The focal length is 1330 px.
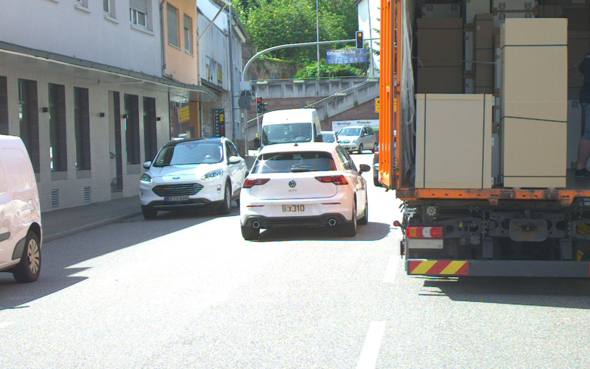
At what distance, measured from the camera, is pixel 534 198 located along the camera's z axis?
41.6 feet

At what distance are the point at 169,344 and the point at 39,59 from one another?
16.4m

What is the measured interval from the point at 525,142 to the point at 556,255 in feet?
9.12

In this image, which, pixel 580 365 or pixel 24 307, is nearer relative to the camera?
pixel 580 365

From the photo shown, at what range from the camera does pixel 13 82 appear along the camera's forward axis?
27.1 m

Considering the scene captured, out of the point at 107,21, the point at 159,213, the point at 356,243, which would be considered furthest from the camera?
the point at 107,21

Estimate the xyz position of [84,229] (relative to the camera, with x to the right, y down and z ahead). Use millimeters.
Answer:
(-3871, 833, 24519)

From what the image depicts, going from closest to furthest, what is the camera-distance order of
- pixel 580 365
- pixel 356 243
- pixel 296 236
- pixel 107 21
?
1. pixel 580 365
2. pixel 356 243
3. pixel 296 236
4. pixel 107 21

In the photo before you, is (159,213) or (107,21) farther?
(107,21)

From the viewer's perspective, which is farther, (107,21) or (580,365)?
(107,21)

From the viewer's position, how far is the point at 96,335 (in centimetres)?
1072

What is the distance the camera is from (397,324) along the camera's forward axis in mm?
11246

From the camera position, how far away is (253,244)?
64.1 ft

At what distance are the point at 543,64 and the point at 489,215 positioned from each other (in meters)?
1.73

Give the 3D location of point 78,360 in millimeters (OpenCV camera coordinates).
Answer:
(-1531, 1236, 9428)

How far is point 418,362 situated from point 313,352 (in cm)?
78

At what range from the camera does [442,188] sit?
12794 mm

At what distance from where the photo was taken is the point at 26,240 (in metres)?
15.1

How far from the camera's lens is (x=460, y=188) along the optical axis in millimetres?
12778

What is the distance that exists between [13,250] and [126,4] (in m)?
21.5

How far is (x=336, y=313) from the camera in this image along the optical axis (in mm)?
11678

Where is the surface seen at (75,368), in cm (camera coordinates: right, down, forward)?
(-149, 124, 904)

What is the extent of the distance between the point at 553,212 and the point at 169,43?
90.1ft
